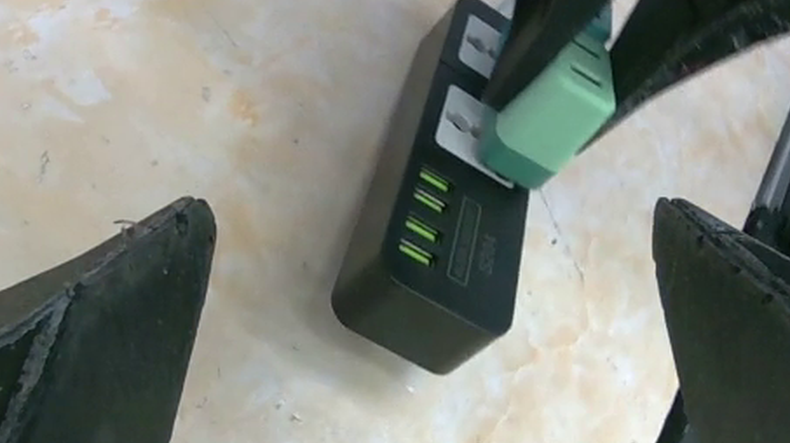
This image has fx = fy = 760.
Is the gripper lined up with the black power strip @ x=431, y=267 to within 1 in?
no
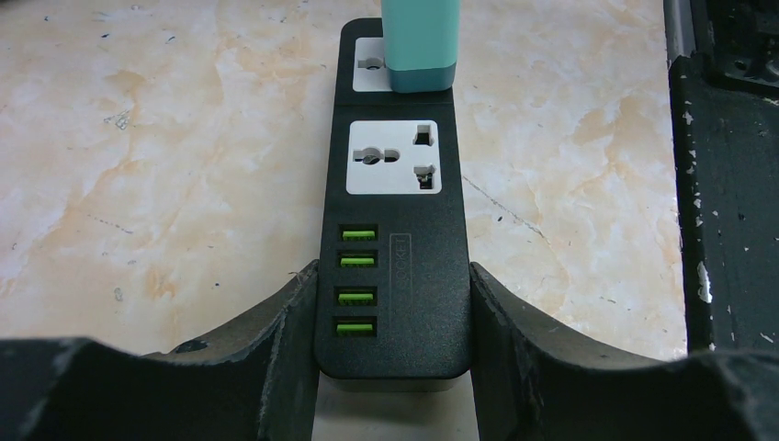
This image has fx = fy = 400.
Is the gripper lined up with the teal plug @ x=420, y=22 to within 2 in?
no
